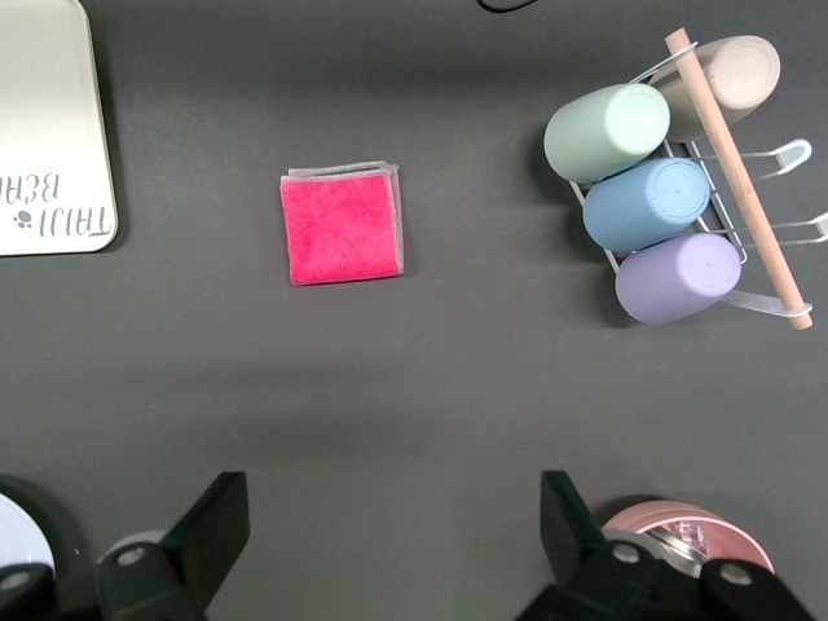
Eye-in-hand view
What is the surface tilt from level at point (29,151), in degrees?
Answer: 0 deg.
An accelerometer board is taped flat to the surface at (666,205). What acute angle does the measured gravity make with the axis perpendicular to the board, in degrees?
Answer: 4 deg.
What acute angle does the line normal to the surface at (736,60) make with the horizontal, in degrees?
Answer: 88 deg.
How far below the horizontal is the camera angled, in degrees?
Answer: 81 deg.
